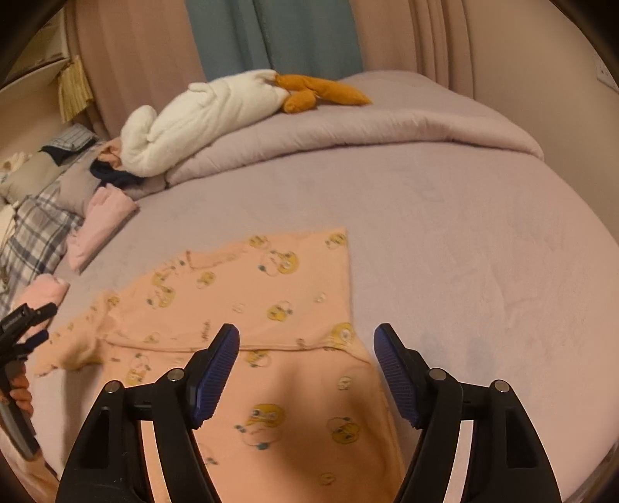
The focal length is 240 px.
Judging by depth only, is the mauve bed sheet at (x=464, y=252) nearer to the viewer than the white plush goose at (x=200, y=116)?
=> Yes.
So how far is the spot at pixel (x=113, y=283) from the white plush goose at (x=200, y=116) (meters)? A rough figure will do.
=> 0.44 meters.
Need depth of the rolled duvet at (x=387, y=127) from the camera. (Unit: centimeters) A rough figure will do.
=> 44 centimeters.
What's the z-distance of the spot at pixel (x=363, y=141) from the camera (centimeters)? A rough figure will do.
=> 47 centimeters.
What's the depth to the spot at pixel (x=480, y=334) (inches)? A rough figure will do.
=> 7 inches.
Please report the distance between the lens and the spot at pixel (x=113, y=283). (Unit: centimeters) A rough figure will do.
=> 34 centimeters.
